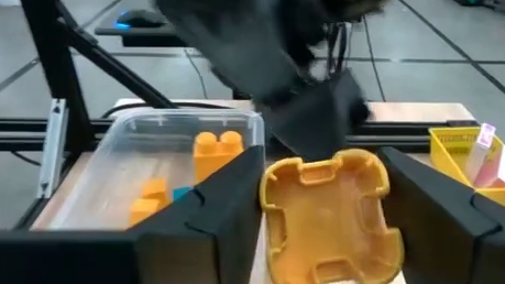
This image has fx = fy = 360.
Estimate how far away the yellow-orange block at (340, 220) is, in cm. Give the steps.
Actual size ~ 3.0 cm
Opposite edges: (266, 233), (383, 214)
Size in pixels = sqrt((383 - 266)**2 + (233 - 214)**2) = 119 px
Depth = focal length * actual size / size in pixels = 360 * 3.0 / 119 = 9.1 cm
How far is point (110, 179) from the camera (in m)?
0.568
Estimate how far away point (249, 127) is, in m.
0.479
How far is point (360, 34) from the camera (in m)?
3.726
